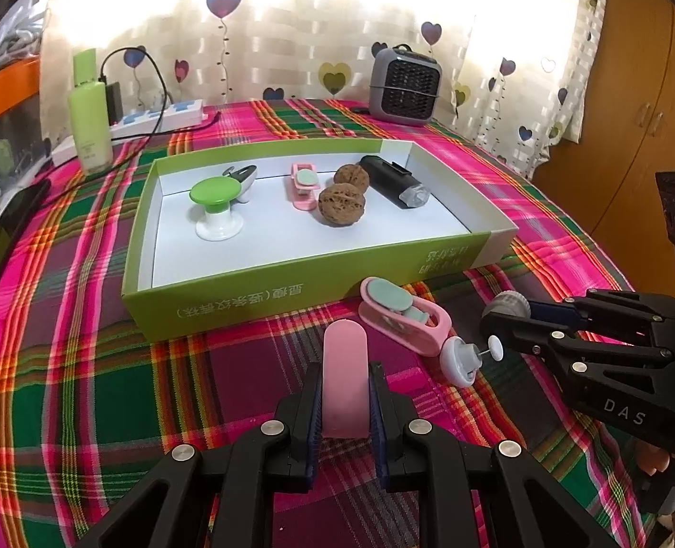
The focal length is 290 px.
Looking at this photo, is the point at (x=281, y=198) farther from the camera than the point at (x=366, y=419)? Reply YES or NO. -> YES
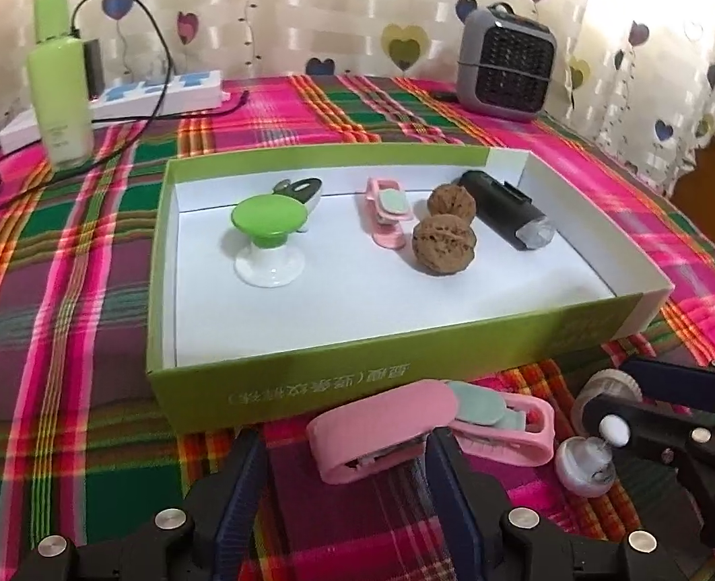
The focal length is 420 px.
Looking at this photo, is the point at (x=522, y=368) farther from the camera than the point at (x=278, y=561)? Reply YES or NO. -> YES
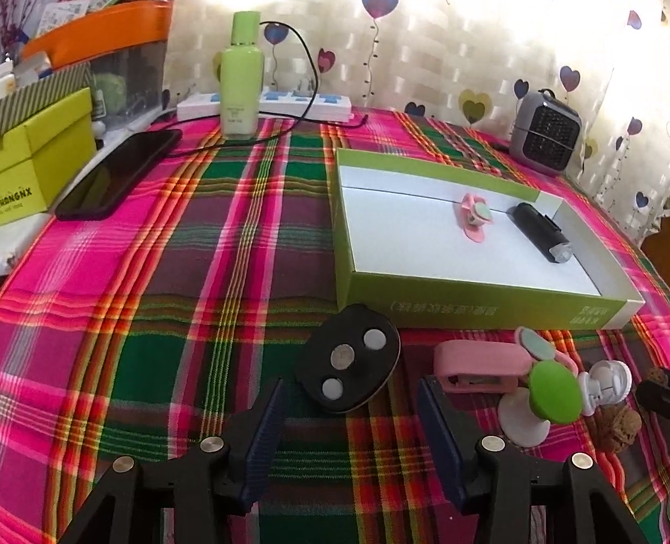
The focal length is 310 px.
Looking at this photo, is the point at (x=519, y=102) farther from the camera than the point at (x=383, y=212)? Reply YES or NO. -> YES
